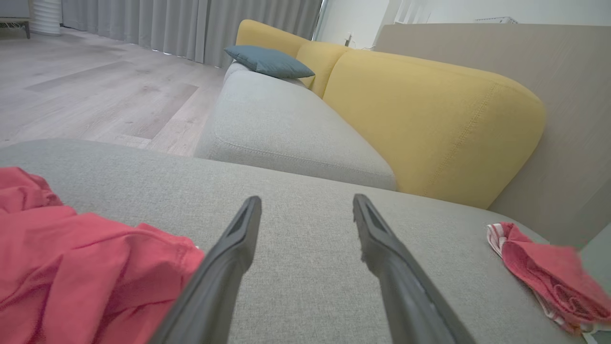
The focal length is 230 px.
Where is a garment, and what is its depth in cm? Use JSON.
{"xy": [96, 273], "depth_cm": 11.3}
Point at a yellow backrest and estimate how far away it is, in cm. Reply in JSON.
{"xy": [448, 118], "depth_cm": 61.6}
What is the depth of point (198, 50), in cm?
301.3
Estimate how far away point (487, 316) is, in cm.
24.5
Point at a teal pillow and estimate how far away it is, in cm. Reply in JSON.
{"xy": [270, 62], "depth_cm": 147.2}
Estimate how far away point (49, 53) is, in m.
1.64
